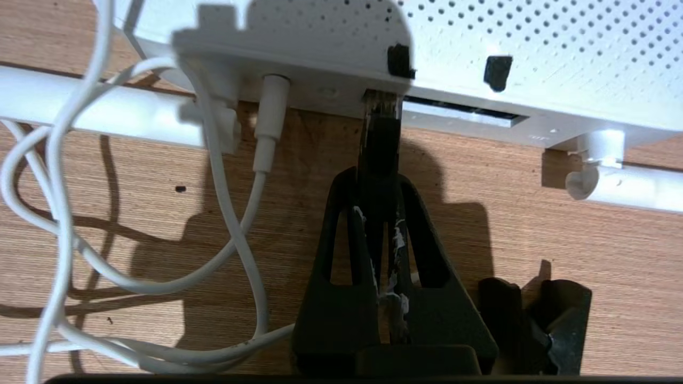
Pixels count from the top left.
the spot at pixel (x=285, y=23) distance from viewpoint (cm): 9.5
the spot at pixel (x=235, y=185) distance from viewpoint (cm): 12.9
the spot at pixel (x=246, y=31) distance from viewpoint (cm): 9.5
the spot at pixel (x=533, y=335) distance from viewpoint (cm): 11.2
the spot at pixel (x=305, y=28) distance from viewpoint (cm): 9.6
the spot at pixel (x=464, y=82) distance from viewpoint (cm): 10.2
